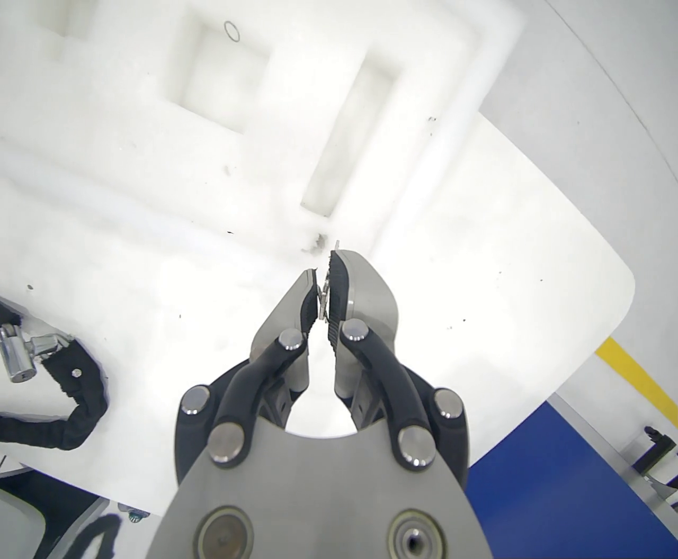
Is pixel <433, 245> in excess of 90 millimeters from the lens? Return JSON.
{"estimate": true}
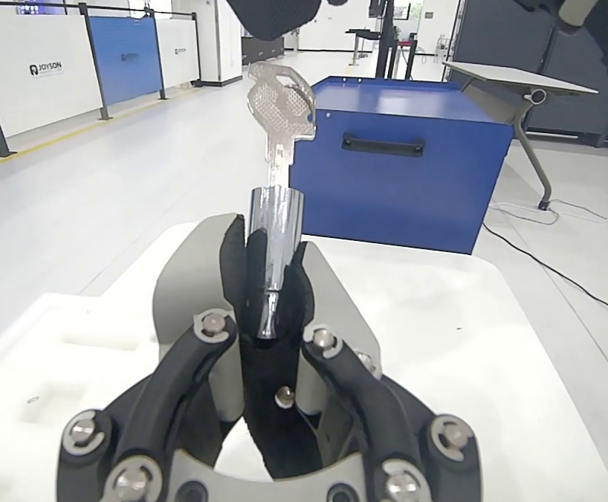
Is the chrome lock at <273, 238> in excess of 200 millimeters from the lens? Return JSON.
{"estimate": false}
